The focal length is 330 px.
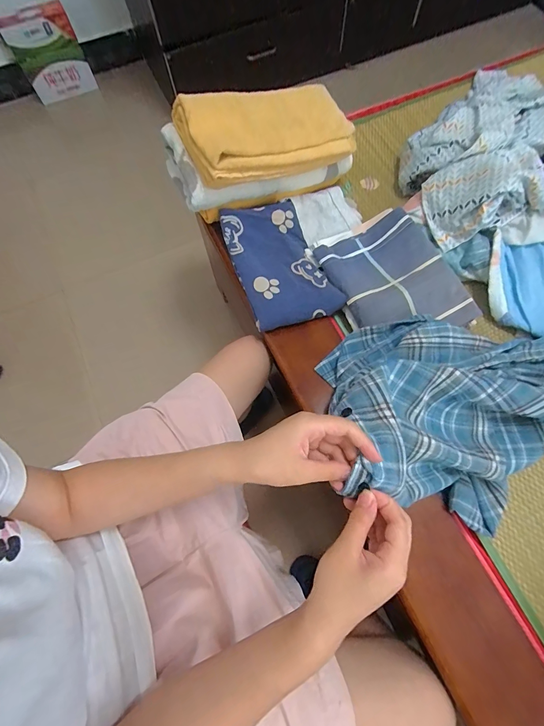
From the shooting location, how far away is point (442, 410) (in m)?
0.46

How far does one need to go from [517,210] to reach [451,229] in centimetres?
11.7

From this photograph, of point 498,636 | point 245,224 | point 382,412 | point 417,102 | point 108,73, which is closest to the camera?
point 382,412

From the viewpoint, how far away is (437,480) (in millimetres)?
430

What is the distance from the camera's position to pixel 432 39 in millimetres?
1684

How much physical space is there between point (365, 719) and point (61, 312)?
1795 millimetres

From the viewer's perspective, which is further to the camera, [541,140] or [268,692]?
[541,140]

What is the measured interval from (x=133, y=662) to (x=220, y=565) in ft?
0.41

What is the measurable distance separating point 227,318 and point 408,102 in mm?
1040

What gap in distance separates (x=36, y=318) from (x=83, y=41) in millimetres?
1193

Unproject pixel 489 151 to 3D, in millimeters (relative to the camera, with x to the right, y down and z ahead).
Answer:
(380, -369, 584)

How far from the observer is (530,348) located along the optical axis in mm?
553

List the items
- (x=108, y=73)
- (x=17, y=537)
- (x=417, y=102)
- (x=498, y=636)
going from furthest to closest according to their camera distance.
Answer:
(x=108, y=73) > (x=417, y=102) > (x=498, y=636) > (x=17, y=537)

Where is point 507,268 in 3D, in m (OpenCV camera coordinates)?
(0.419, -0.168, 0.595)

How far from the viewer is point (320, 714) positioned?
0.36 m

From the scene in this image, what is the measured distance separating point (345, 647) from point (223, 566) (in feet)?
0.65

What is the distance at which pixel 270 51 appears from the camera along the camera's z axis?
1.42 metres

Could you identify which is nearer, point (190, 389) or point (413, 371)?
point (413, 371)

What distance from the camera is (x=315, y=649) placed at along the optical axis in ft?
0.85

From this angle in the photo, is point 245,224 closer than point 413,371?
No

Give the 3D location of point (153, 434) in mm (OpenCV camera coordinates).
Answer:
(-168, 102, 474)

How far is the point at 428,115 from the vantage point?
85.8 cm

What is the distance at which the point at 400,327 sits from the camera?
539mm
